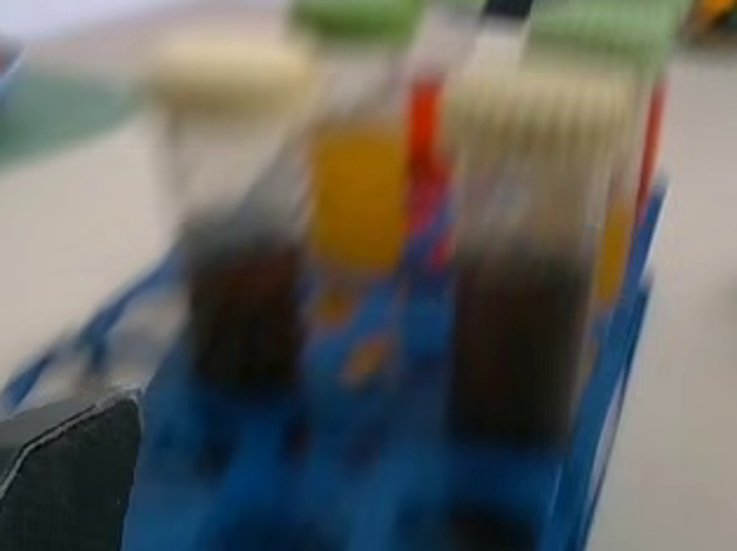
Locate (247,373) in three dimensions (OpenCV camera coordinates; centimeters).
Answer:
(-2.7, 2.3, 21.0)

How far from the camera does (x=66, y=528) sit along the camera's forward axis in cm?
7.8

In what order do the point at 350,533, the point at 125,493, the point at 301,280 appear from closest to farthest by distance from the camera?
the point at 125,493 < the point at 350,533 < the point at 301,280

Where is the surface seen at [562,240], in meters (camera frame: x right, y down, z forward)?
(0.036, -0.006, 0.173)

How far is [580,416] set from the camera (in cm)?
20.7

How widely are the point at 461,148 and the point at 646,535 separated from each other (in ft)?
0.384

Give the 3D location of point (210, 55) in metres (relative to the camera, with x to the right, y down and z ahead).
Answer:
(-0.031, -0.043, 0.184)

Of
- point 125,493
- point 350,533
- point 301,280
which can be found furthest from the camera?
point 301,280

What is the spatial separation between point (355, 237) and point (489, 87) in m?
0.107

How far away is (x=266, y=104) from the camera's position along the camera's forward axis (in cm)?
18.6

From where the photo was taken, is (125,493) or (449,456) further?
(449,456)

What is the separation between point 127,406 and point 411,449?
0.106 metres

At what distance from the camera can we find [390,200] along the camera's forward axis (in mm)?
267

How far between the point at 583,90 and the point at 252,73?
0.206 feet

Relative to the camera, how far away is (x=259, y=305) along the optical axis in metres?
0.204

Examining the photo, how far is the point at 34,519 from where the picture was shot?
2.86 inches

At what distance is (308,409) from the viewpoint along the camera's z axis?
0.684 ft

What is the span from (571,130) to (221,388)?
99 mm

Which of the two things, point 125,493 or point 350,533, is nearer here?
point 125,493

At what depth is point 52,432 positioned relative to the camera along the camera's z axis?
7.9cm

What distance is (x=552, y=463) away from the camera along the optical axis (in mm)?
189

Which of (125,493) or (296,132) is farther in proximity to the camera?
(296,132)

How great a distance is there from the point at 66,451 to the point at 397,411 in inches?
5.21
